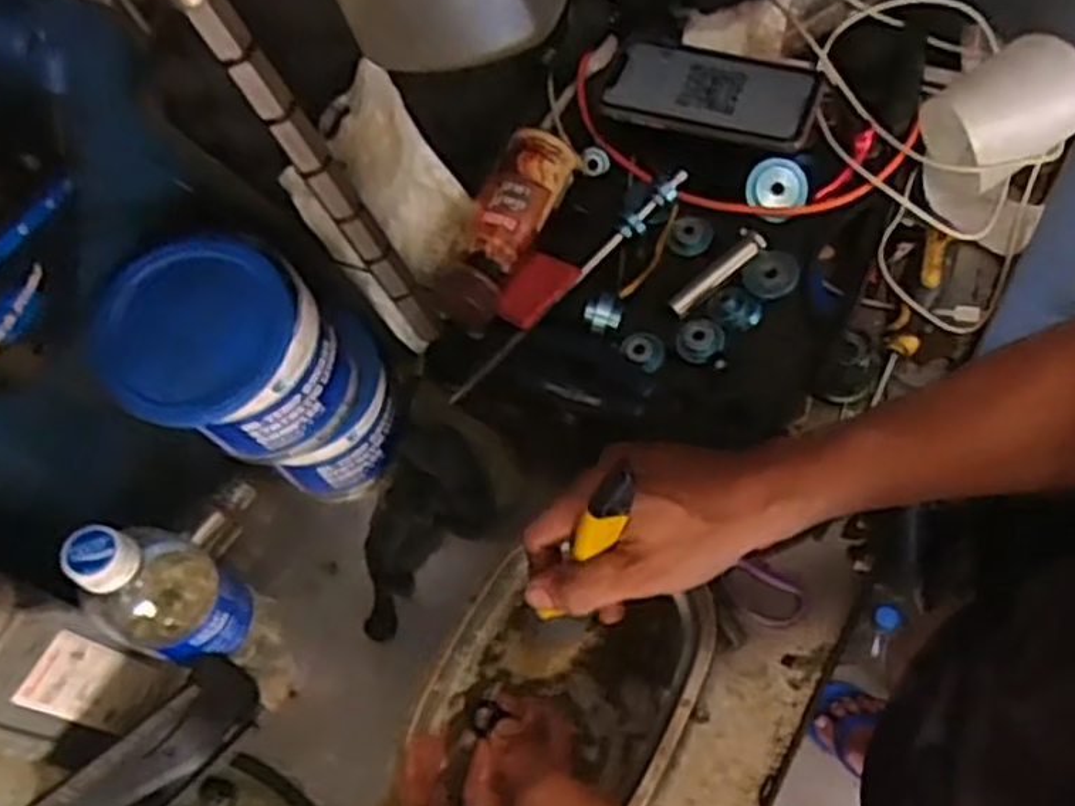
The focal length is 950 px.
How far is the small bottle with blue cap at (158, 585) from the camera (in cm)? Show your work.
Edge pixels: (62, 544), (253, 639)
Physical size parallel to the image plane: about 12.3 cm
Size in the image = sqrt((253 - 62)^2 + (639 - 544)^2) = 213 px
Distance from the camera = focal length * physical size / size in the image = 950 * 12.3 / 213 = 54.9 cm
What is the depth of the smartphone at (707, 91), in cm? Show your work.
Edge pixels: (605, 80), (810, 123)
Physical size parallel to the image plane: about 14.6 cm
Size in the image = sqrt((810 - 605)^2 + (123 - 80)^2) = 209 px
Distance from the camera = focal length * physical size / size in the image = 950 * 14.6 / 209 = 66.4 cm
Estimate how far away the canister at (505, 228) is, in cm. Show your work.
Edge pixels: (558, 135), (447, 321)
Physical size parallel to the image plane: about 14.6 cm
Size in the image = sqrt((558 - 447)^2 + (321 - 135)^2) = 217 px
Distance from the camera = focal length * physical size / size in the image = 950 * 14.6 / 217 = 63.9 cm
